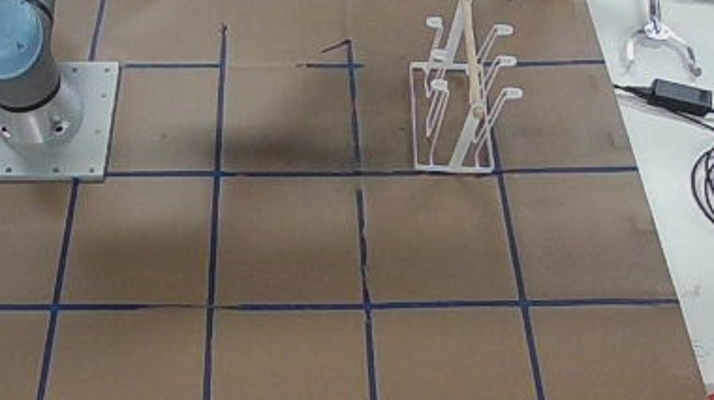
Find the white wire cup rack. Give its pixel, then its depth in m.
(453, 113), 1.228 m
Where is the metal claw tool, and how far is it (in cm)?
(654, 30), 141.2 cm
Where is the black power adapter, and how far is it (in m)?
(669, 92), 1.332 m
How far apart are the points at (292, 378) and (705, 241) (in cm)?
76.1
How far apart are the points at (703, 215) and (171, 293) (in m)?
0.93
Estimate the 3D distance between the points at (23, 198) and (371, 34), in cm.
70.6
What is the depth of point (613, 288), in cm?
106.6
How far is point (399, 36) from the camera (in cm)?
133.2
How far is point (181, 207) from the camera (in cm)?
114.9
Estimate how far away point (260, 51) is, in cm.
131.3
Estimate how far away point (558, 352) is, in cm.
102.3
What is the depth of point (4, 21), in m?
1.03
